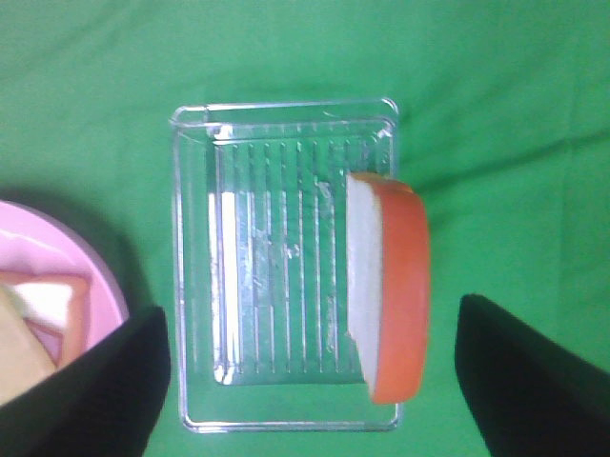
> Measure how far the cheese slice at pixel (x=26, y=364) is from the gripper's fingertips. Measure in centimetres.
26.7
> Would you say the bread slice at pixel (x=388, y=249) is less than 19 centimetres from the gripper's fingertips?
Yep
